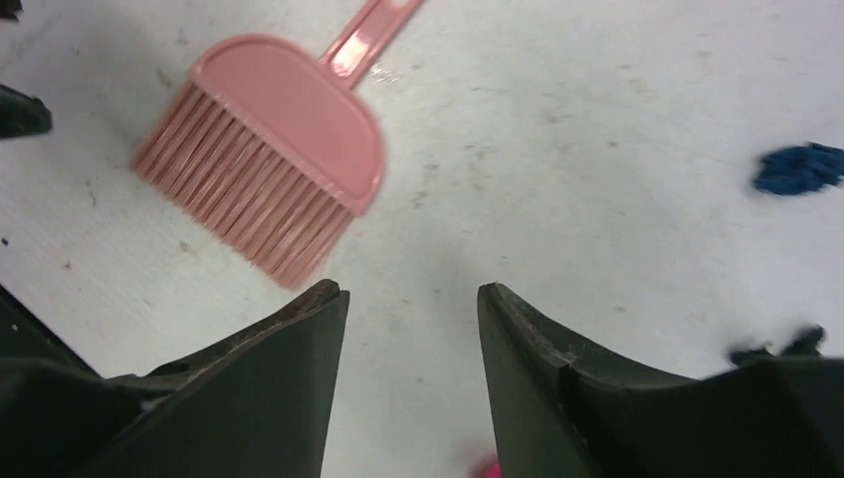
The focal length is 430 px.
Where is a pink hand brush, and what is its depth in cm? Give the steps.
Position in the image: (262, 149)
Edges: (219, 43), (383, 166)
Span in the image = sqrt((383 - 219)^2 + (166 - 43)^2) = 205 px
Real span ≈ 11.3 cm
Depth = focal length * real span / span in the image = 430 * 11.3 / 205 = 23.7 cm
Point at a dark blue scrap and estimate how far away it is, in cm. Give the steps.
Position in the image: (801, 168)
Edges: (794, 147), (803, 192)
Span in the image = sqrt((803 - 794)^2 + (192 - 147)^2) = 46 px
Real span ≈ 2.8 cm
Depth = focal length * real span / span in the image = 430 * 2.8 / 46 = 26.2 cm
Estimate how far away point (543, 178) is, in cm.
26.4
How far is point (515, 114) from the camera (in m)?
0.256
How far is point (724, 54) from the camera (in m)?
0.257
